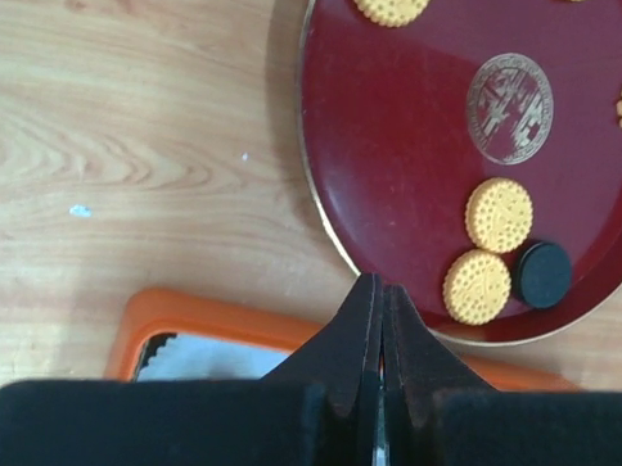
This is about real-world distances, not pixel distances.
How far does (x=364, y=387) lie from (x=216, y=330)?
179 mm

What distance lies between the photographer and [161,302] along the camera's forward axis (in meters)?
0.271

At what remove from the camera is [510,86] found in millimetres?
342

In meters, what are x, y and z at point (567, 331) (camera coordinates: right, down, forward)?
(0.192, 0.075, 0.395)

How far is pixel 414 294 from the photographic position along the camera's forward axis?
0.343 m

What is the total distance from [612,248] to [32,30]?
1.259ft

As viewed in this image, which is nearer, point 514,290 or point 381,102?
point 381,102

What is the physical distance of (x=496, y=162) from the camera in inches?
13.66

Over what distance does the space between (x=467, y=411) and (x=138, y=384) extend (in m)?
0.020

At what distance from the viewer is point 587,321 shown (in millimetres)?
401

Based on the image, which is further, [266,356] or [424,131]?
[424,131]

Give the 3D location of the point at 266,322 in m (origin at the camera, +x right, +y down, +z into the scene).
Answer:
(-0.021, 0.046, 0.288)

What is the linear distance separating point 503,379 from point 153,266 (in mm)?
223

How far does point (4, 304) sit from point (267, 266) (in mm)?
125

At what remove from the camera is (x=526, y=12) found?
0.337 m

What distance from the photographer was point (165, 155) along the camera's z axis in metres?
0.288

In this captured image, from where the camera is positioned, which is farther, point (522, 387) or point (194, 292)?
point (522, 387)

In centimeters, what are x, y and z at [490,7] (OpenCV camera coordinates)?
(11.1, -14.0, 32.8)

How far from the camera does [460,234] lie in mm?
346

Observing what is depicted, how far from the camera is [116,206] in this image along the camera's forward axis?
284 millimetres

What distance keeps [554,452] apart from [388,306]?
0.090 metres

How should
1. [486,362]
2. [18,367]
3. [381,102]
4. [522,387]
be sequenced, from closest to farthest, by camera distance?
1. [18,367]
2. [381,102]
3. [522,387]
4. [486,362]

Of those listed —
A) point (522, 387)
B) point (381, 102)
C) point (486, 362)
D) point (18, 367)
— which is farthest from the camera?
point (486, 362)
